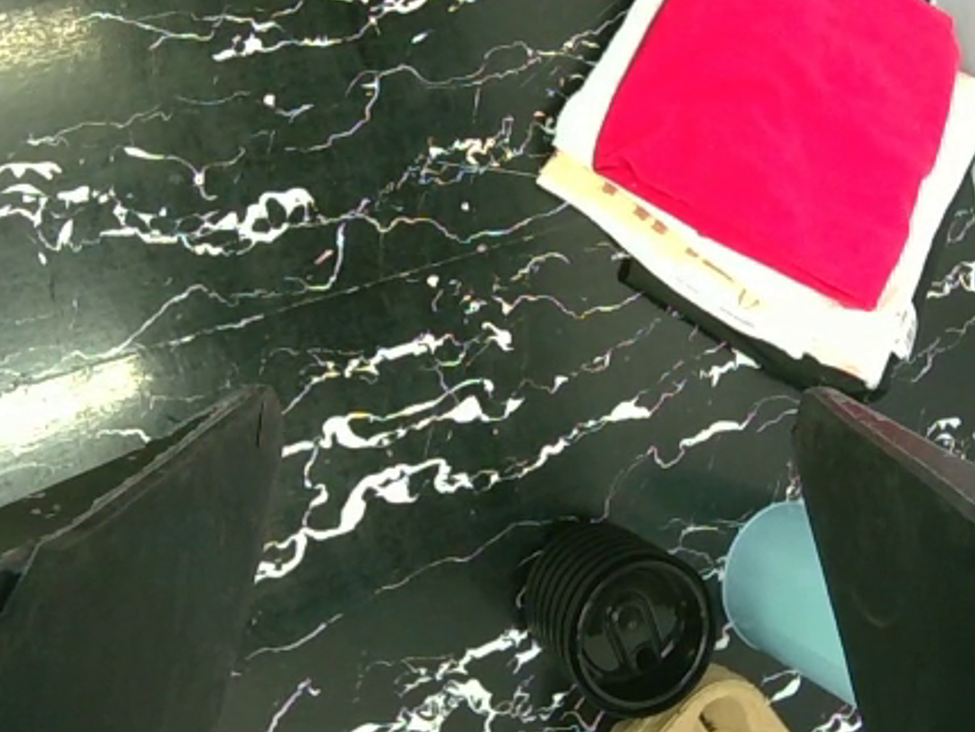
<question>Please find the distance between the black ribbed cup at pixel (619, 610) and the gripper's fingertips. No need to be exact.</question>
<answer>Around 385mm, I'd say.</answer>
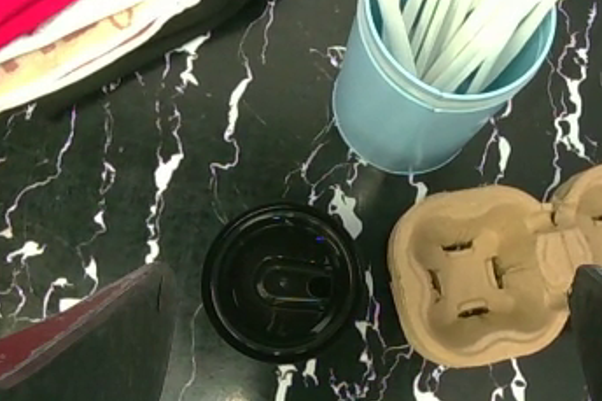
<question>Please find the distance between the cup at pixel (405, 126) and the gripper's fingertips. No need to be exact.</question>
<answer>Around 261mm, I'd say.</answer>
